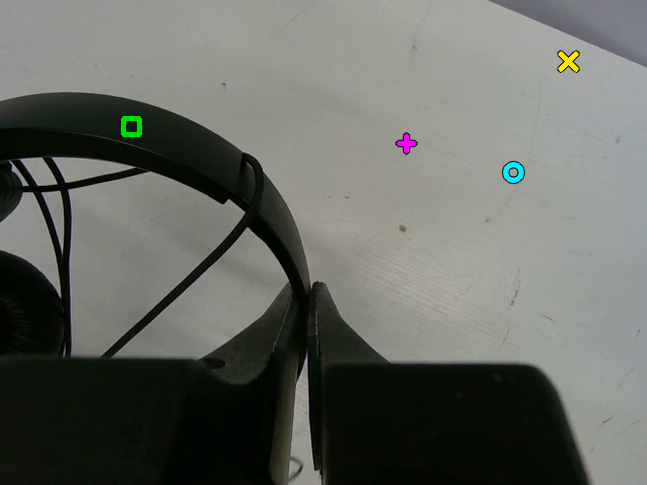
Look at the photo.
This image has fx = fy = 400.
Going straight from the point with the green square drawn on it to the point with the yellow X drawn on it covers 38cm.
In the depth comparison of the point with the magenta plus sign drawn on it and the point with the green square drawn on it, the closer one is the point with the green square drawn on it.
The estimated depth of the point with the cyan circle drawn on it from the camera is 34cm.
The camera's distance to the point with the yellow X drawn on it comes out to 34cm.
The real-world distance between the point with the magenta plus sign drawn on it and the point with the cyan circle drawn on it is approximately 9cm.
